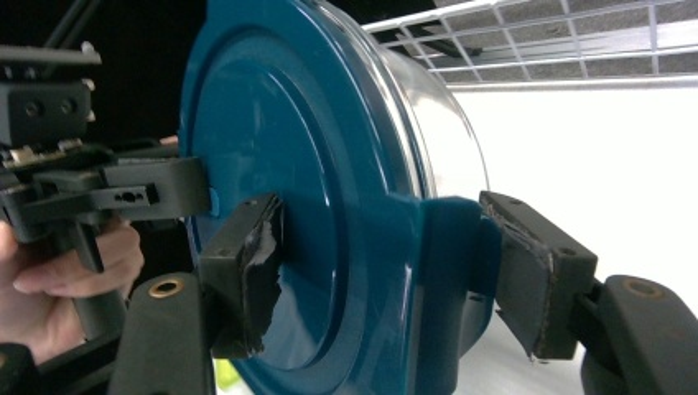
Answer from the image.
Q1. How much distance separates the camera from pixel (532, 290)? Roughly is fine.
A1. 70 millimeters

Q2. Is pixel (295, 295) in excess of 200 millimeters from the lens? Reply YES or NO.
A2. NO

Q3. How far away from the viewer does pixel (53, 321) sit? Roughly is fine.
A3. 237 millimeters

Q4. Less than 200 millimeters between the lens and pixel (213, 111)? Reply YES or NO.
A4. YES

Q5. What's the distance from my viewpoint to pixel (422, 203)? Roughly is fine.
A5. 63 millimeters

